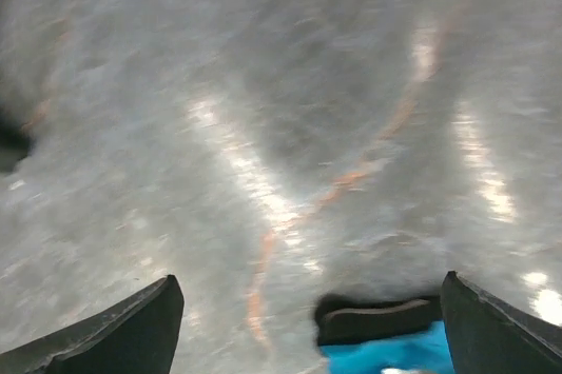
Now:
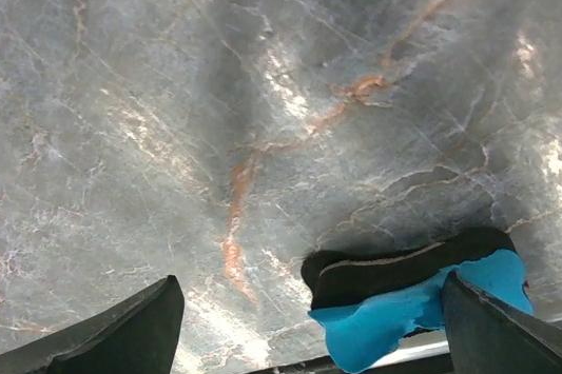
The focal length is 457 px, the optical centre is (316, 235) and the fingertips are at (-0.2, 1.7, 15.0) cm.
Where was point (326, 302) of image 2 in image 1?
[331, 342]
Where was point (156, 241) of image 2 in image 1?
[198, 295]
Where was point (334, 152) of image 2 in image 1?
[331, 222]
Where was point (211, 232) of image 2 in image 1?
[241, 286]
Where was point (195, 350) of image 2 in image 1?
out of view
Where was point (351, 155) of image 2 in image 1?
[342, 224]
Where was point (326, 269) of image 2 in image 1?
[332, 314]
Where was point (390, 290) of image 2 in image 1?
[383, 337]
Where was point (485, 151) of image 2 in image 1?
[431, 221]
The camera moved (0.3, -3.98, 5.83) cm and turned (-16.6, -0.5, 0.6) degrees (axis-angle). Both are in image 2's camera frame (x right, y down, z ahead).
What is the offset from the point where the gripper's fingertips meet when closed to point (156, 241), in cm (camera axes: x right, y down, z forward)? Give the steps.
Same point in image 1: (198, 295)
Lens distortion: small
Corrected for the turn = (198, 295) rotated by (16.6, 0.5, -0.6) degrees = (202, 163)
Shift in y = 163 - 241 = -78 px
Pixels from centre = 163 - 235 = -72 px
Depth = (focal length * move down - pixels from centre * move ahead) / shift = (457 * (-3.98) - (-72) * 5.83) / (-78) = (-1818.86 - (-419.76)) / (-78) = -1399.1 / (-78) = 17.9 cm
Right of the camera = (x - centre x) * depth / focal length = (156 - 316) * 17.9 / 457 = -6.3 cm
Down from the camera = (y - centre y) * depth / focal length = (241 - 235) * 17.9 / 457 = 0.2 cm
Offset = (right, down, depth) - fingertips = (-6.3, 0.2, 17.9) - (-0.2, 1.7, 15.0) = (-6.1, -1.5, 2.9) cm
Is that point where the fingertips would close? no
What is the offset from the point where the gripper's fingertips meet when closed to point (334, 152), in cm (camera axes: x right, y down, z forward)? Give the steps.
Same point in image 1: (331, 222)
Lens distortion: small
Corrected for the turn = (331, 222) rotated by (16.6, 0.5, -0.6) degrees = (335, 84)
Shift in y = 84 - 152 = -68 px
Pixels from centre = 84 - 235 = -151 px
Depth = (focal length * move down - pixels from centre * move ahead) / shift = (457 * (-3.98) - (-151) * 5.83) / (-68) = (-1818.86 - (-880.33)) / (-68) = -938.53 / (-68) = 13.8 cm
Right of the camera = (x - centre x) * depth / focal length = (334 - 316) * 13.8 / 457 = 0.5 cm
Down from the camera = (y - centre y) * depth / focal length = (152 - 235) * 13.8 / 457 = -2.5 cm
Offset = (right, down, depth) - fingertips = (0.5, -2.5, 13.8) - (-0.2, 1.7, 15.0) = (0.7, -4.2, -1.2) cm
Is that point where the fingertips would close? no
